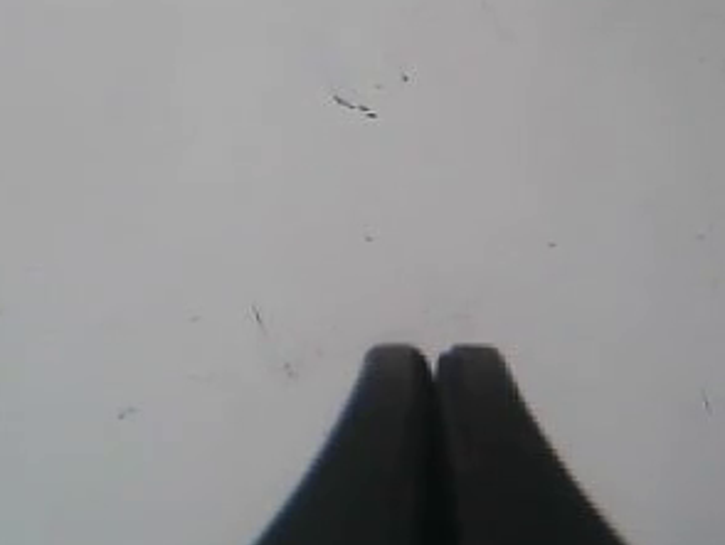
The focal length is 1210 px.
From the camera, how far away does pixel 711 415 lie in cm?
26.2

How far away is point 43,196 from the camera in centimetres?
31.6

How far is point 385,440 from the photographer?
98mm

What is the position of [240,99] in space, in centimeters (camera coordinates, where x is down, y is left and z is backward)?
(-4.6, 3.3, -32.4)

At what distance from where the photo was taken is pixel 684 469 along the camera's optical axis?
0.26 m

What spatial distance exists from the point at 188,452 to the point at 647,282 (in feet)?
0.36

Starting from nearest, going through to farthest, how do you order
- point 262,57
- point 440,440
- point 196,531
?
point 440,440
point 196,531
point 262,57

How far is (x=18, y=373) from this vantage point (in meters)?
0.29

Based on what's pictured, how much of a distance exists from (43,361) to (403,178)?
0.313 feet

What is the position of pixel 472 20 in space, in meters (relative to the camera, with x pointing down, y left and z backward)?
(-0.069, -0.030, -0.330)

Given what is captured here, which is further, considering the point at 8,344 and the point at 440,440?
the point at 8,344

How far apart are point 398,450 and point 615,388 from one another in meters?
0.18

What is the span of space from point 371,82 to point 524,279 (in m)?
0.07

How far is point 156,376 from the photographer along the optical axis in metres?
0.28

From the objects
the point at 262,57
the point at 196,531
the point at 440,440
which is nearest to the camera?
the point at 440,440

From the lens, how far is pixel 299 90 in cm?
32.4

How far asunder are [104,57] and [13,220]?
5.5 centimetres

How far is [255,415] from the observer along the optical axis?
275 mm

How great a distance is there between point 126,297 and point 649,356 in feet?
0.40

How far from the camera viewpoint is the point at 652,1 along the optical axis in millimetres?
326

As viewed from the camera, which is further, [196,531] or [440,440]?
[196,531]

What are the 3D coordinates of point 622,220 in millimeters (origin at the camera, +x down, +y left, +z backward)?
(-12, -62, -290)
